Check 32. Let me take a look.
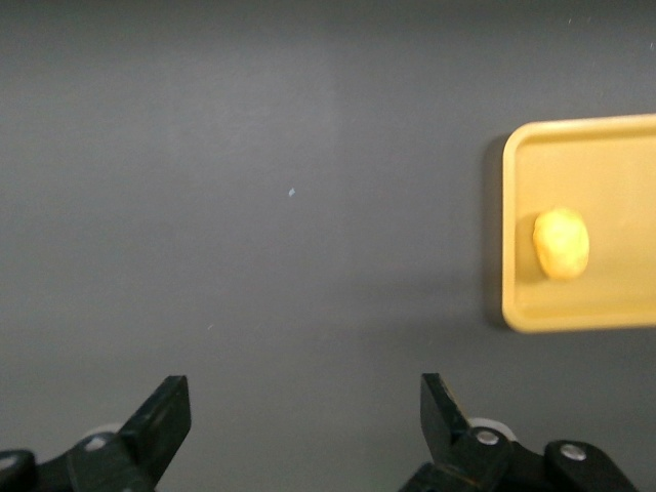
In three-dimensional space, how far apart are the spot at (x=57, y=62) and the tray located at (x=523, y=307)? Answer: Approximately 695 millimetres
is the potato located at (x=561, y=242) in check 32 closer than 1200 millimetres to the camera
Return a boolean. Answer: True
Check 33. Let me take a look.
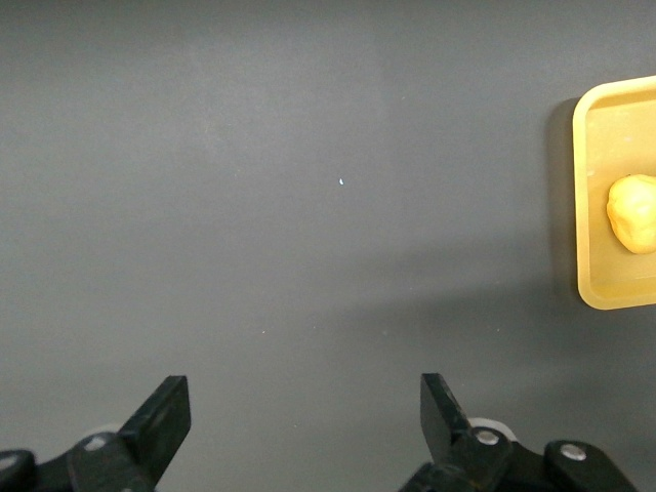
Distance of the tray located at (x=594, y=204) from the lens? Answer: Approximately 485 millimetres
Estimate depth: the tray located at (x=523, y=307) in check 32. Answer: Approximately 539 millimetres
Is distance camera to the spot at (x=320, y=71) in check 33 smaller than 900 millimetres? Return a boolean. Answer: True
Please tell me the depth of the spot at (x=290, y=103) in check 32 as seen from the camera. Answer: Approximately 511 millimetres
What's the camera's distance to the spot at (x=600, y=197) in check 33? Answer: Approximately 483 millimetres
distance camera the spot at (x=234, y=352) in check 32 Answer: Approximately 568 millimetres
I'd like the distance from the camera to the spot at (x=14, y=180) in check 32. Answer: Approximately 536 millimetres
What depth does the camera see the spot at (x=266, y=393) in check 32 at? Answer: Approximately 576 millimetres
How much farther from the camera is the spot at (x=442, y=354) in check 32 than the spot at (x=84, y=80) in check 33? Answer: 85 millimetres
